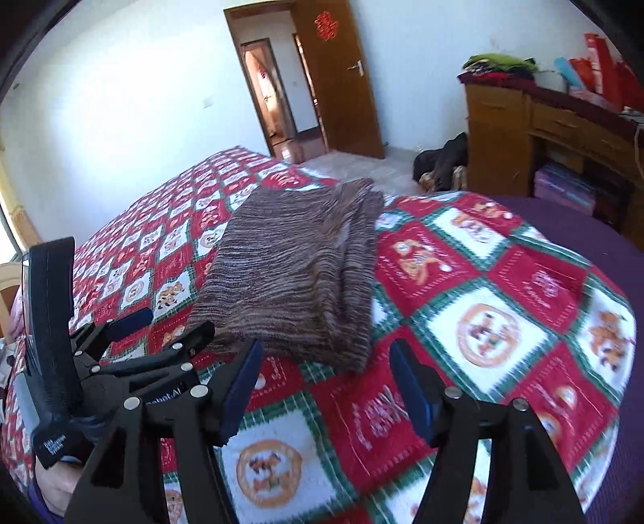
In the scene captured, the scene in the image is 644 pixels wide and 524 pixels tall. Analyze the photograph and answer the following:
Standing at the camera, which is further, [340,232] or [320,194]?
[320,194]

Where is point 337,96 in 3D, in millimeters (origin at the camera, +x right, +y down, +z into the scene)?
(137, -1910, 2112)

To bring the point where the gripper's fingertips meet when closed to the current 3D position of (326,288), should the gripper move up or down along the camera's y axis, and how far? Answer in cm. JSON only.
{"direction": "up", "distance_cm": 2.8}

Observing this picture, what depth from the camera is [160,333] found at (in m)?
0.265

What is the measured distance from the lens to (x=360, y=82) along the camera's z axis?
1724mm

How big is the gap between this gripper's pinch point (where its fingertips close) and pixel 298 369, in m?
0.068

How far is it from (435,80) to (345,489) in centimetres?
206.8

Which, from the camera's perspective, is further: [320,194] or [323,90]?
[323,90]

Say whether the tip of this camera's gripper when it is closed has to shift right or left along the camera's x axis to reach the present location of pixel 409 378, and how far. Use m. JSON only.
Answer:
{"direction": "right", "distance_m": 0.032}

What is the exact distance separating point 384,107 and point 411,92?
0.375 m

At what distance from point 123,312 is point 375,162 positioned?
2325 millimetres

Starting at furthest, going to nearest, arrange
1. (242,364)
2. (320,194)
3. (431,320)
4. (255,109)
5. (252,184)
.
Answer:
1. (255,109)
2. (252,184)
3. (320,194)
4. (431,320)
5. (242,364)

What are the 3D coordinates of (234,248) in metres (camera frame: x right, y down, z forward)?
(-0.113, -0.036, 0.295)

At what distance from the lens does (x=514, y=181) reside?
79.3 centimetres

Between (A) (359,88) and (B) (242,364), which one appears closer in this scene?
(B) (242,364)

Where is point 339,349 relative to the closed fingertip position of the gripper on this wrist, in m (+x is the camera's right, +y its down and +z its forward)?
(0.010, 0.015, 0.041)

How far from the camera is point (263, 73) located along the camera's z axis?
3.069 meters

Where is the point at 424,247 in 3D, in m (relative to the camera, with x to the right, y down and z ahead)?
(0.099, -0.029, 0.229)

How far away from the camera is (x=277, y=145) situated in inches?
145.84

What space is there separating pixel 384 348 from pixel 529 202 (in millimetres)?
307

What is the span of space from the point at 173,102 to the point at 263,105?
2.452 m

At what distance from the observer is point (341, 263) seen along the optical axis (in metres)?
0.212

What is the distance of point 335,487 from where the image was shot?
0.111 m

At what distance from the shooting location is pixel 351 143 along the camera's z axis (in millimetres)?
2459

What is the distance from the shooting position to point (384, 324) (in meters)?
0.189

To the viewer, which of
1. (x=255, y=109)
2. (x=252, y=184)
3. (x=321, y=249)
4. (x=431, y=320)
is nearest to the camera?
(x=431, y=320)

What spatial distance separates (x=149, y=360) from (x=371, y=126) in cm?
248.8
